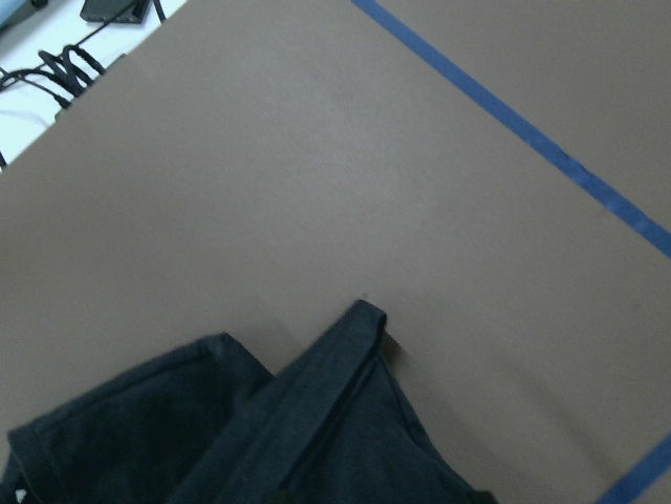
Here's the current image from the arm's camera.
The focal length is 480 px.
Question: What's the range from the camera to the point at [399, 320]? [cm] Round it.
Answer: 26 cm

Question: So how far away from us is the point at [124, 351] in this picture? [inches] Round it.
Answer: 11 in

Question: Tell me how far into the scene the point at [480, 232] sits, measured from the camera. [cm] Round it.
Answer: 26 cm

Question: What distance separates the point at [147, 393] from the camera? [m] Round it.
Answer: 0.27 m

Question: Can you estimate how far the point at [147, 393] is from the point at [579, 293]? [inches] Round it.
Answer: 9 in

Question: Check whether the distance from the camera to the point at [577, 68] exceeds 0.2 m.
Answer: yep

